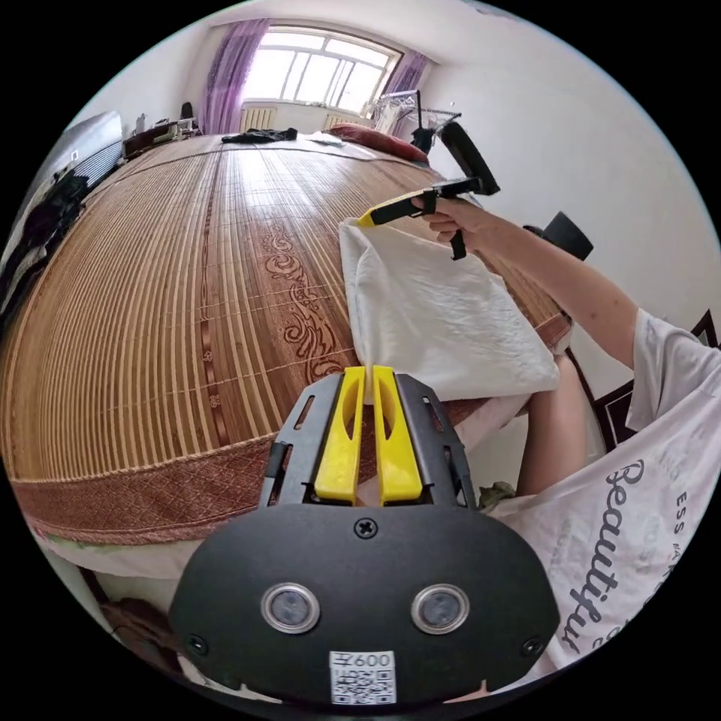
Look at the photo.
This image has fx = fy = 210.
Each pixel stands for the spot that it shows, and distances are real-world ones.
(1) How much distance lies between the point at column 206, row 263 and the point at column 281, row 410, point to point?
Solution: They're about 12.0 inches apart.
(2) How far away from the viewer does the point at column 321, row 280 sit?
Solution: 13.1 inches from the camera.
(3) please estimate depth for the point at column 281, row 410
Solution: Roughly 8.9 inches from the viewpoint.
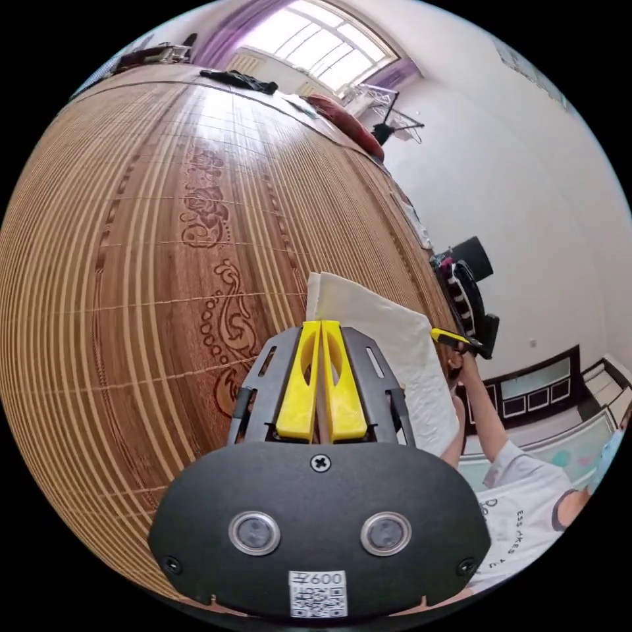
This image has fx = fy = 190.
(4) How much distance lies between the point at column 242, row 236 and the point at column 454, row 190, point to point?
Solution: They're about 144.5 inches apart.
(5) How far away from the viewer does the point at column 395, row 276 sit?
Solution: 20.7 inches from the camera.
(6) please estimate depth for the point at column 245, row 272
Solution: Roughly 8.3 inches from the viewpoint.
